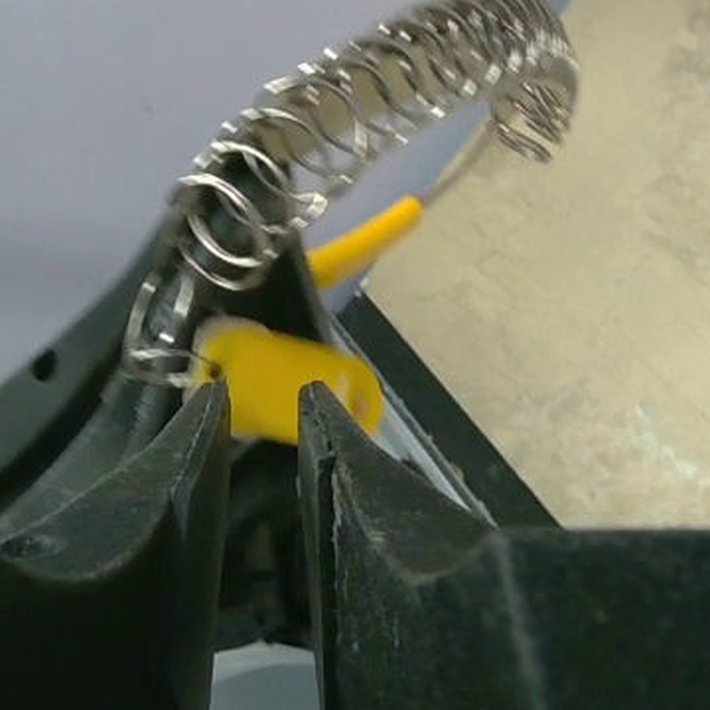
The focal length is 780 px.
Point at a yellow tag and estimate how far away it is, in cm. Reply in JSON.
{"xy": [265, 367], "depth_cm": 17.2}
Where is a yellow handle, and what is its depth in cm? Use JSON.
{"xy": [340, 259], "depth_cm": 22.6}
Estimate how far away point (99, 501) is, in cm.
8.9
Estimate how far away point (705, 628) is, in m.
0.032
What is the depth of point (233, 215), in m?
0.152
